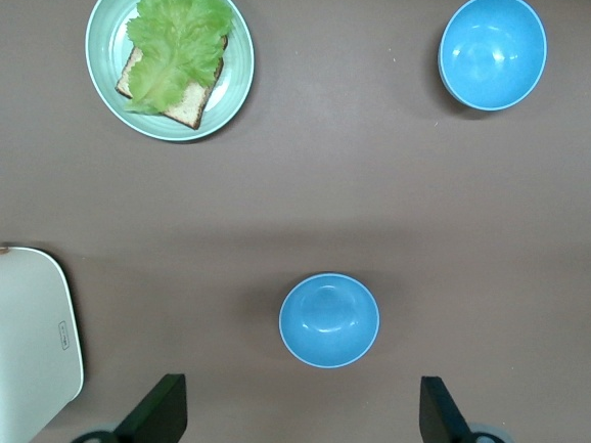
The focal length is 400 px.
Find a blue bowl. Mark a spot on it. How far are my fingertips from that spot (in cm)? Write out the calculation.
Where the fingertips would meet: pixel (305, 384), depth ≈ 16.4 cm
Blue bowl: pixel (494, 45), depth ≈ 52.1 cm
Ahead = object depth - fingertip depth = 52.1 - 16.4 = 35.7 cm
Right of the fingertips ≈ 22.7 cm
Down from the fingertips ≈ -31.3 cm
Total distance = sqrt(ahead^2 + right^2 + down^2) = sqrt(35.7^2 + 22.7^2 + (-31.3)^2) = 52.6 cm
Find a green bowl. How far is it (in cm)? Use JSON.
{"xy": [107, 41], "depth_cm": 48.6}
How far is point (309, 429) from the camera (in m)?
0.624
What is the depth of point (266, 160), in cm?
54.0
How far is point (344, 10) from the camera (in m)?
0.510
